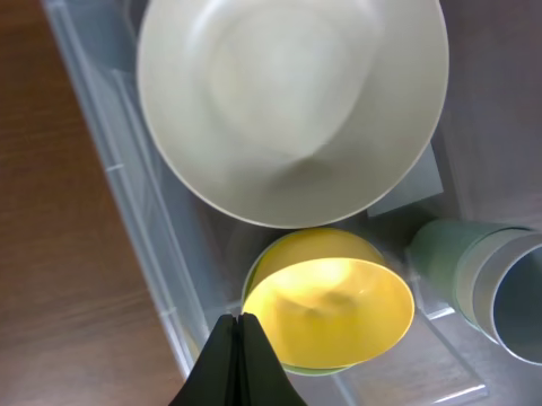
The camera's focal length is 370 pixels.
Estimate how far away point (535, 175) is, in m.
0.33
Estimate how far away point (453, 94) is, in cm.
31.7
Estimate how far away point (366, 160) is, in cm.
27.7
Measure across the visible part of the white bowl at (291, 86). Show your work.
Actual span ≈ 19.8 cm
Edge pixels: (145, 113), (439, 113)
Span in the image = 439 − 145 = 294 px
